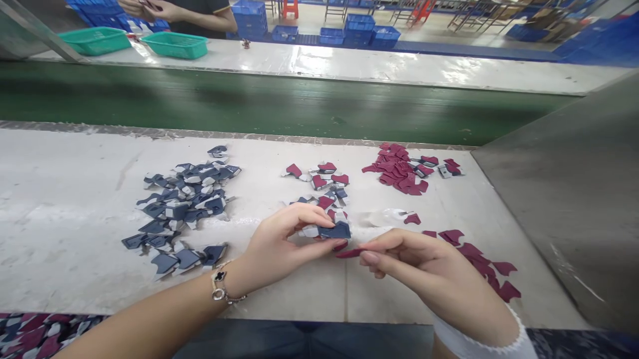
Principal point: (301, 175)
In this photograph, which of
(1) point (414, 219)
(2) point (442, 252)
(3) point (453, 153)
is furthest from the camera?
(3) point (453, 153)

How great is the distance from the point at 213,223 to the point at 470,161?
0.604 metres

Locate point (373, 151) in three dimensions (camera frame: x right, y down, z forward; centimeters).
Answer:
(17.5, -7.8, 38.2)

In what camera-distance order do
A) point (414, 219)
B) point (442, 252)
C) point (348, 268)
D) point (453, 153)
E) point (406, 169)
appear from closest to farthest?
point (442, 252) < point (348, 268) < point (414, 219) < point (406, 169) < point (453, 153)

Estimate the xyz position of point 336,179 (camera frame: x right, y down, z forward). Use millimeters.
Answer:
(70, 10, 321)

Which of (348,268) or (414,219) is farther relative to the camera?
(414,219)

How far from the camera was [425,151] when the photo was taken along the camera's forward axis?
1.289ft

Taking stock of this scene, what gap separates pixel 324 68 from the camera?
62.9 centimetres

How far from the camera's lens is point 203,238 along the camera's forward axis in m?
0.267

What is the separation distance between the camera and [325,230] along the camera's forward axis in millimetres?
181

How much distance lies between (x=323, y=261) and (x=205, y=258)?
0.182m

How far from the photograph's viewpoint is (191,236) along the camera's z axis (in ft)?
0.880

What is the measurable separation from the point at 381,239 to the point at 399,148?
0.328 m

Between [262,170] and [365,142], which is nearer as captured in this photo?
[262,170]

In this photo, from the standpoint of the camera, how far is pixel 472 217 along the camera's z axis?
0.308 metres

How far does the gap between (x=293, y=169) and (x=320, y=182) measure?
6.5cm

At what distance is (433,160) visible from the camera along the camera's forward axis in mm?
357

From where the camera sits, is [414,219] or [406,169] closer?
[414,219]

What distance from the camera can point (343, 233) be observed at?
17.8 centimetres

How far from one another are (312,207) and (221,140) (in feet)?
1.087

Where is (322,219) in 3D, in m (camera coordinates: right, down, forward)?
(0.022, 0.063, 0.170)

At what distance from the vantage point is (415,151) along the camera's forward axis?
0.390 m

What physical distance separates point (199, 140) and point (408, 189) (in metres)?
0.503
